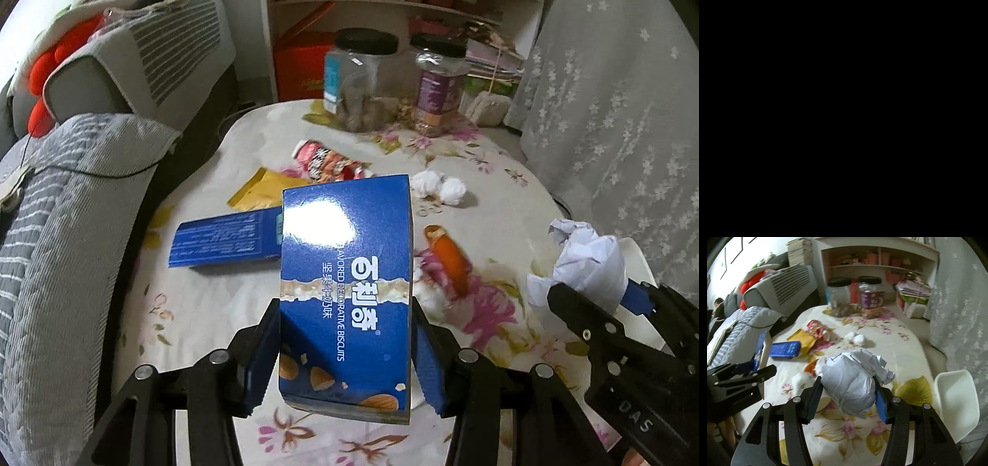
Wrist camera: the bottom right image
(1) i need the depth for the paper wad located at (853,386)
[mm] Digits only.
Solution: 96
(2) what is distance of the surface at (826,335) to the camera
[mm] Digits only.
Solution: 334
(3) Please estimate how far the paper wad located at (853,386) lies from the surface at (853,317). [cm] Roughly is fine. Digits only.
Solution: 38
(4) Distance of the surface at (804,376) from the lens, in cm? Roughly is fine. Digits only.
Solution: 22
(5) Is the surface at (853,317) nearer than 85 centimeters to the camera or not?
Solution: Yes
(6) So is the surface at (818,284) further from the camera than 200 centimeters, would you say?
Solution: No
